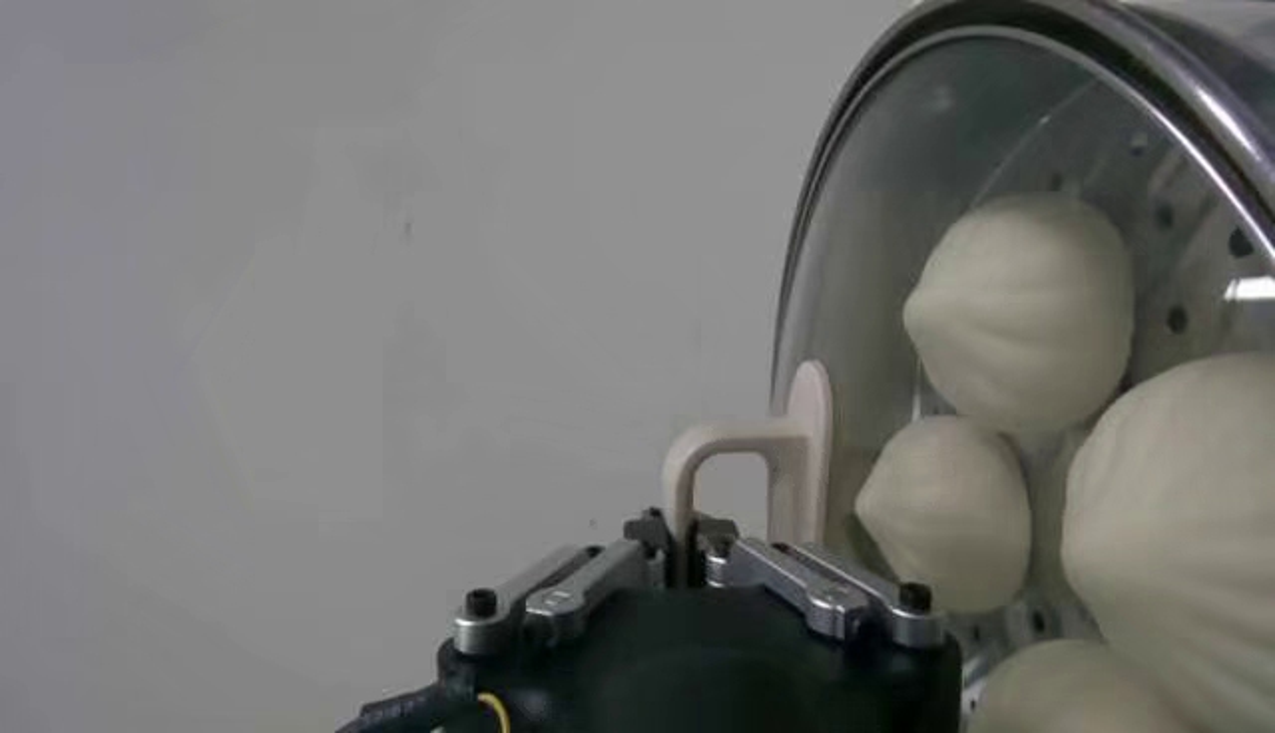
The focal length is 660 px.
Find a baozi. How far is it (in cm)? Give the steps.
Position in the image: (1020, 301)
Edges: (1018, 196), (1018, 431)
Size in pixels = 431 - 196 = 235 px
Physical size ≈ 7.4 cm
Distance = focal length · physical size / size in pixels = 660 · 7.4 / 235 = 20.8 cm
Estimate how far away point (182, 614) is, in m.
0.519
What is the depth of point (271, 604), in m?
0.518
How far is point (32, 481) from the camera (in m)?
0.508
